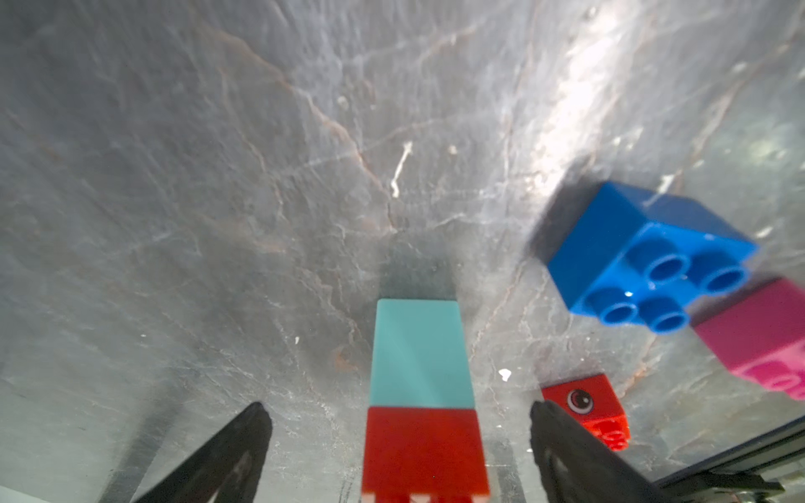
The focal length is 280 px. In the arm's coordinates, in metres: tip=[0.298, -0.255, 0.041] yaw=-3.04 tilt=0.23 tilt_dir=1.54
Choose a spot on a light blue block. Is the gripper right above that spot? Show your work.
Light blue block: pixel (420, 365)
Going straight down, the gripper lands at: (402, 325)
Offset right in the picture ~ 0.006 m
Offset up in the picture ~ 0.018 m, ignoring height (the point only appears below the landing spot because of the viewpoint)
Picture right, in the arm's axes = (cos(yaw), sin(yaw)) = (cos(-3.04), sin(-3.04)) = (-0.995, -0.101)
Picture up, in the arm's axes = (-sin(yaw), cos(yaw)) = (0.101, -0.995)
Move = offset right * picture right + offset up * picture up = 0.006 * (-0.995, -0.101) + 0.018 * (0.101, -0.995) = (-0.004, -0.019) m
Goal = tip + move = (0.298, -0.255) + (-0.004, -0.019) = (0.294, -0.274) m
Length of the move = sqrt((-0.004)**2 + (-0.019)**2) = 0.019 m
Lined up (within 0.02 m)? 0.019 < 0.02, so yes
